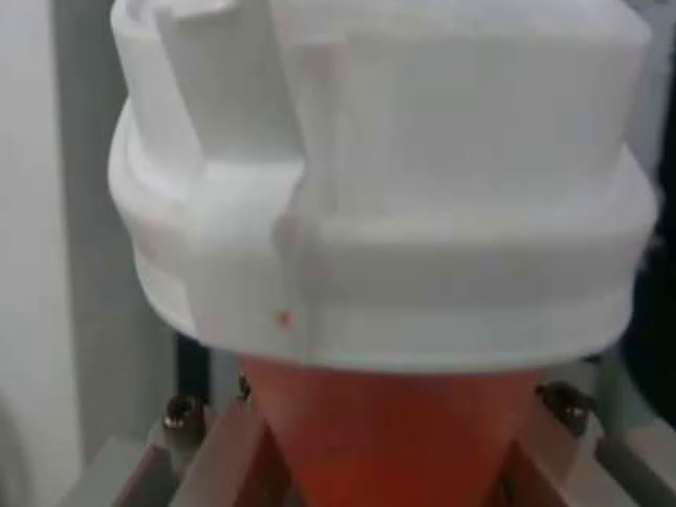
Query: Order the spot at pixel (7, 127) and the spot at pixel (137, 354) by distance to the camera: which is closest?
Result: The spot at pixel (7, 127)
Query: Order the spot at pixel (11, 255) and the spot at pixel (674, 393) by distance to the camera: which is closest?
Result: The spot at pixel (11, 255)
Query: Order the spot at pixel (42, 393) and the spot at pixel (655, 366) by distance to the camera: which is closest?
Result: The spot at pixel (42, 393)
Query: Depth estimate for the spot at pixel (24, 342), please.
Result: 63 centimeters
Query: Distance from the spot at pixel (137, 354) to the spot at pixel (42, 393)?
Result: 14 centimeters
